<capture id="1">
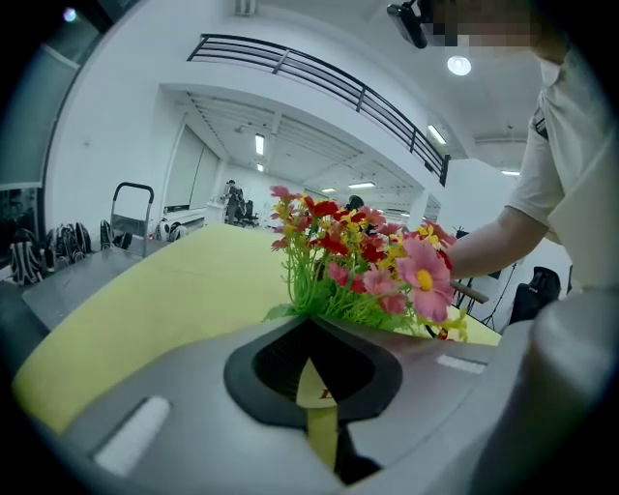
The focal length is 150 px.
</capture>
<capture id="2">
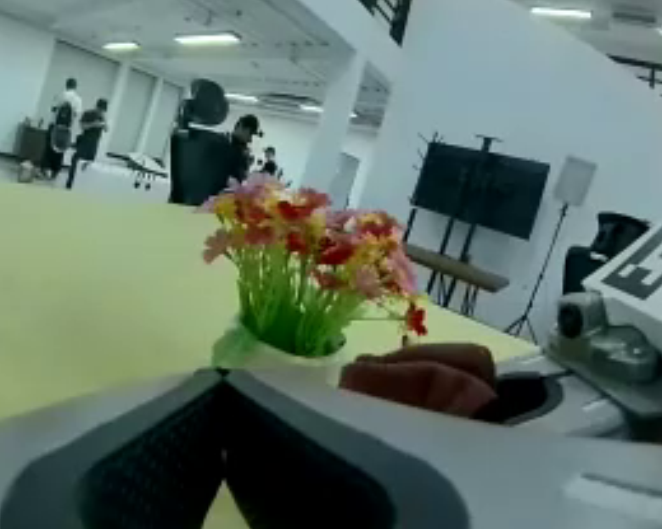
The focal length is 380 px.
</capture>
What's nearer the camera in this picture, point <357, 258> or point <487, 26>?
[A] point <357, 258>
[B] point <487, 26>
[A] point <357, 258>
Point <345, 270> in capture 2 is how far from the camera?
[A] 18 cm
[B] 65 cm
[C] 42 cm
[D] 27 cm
[D] 27 cm
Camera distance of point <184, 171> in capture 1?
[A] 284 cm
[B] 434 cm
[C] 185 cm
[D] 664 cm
[A] 284 cm
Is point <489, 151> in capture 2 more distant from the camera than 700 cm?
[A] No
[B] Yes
[A] No
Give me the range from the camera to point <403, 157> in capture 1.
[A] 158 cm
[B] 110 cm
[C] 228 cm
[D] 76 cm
[C] 228 cm
